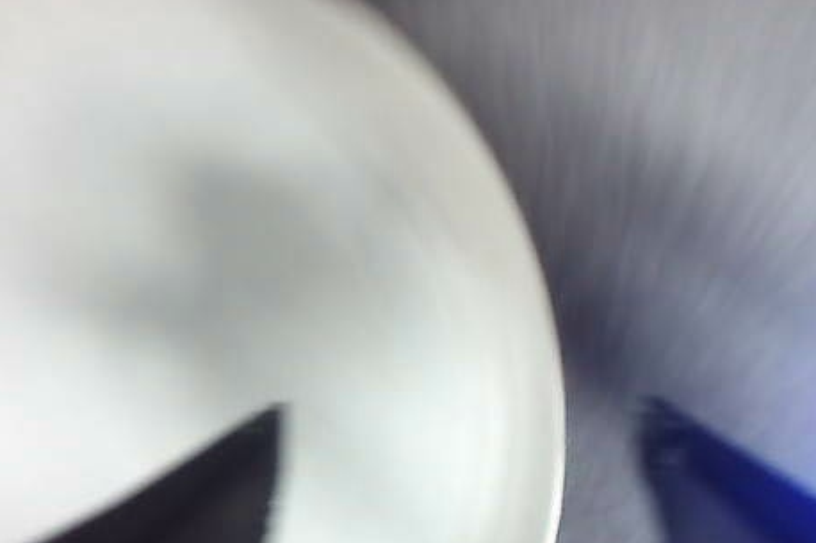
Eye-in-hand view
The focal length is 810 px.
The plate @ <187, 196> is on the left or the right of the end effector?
left
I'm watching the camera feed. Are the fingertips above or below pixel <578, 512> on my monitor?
above
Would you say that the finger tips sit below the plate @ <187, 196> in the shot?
yes
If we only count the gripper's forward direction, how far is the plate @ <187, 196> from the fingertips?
around 2.9 inches
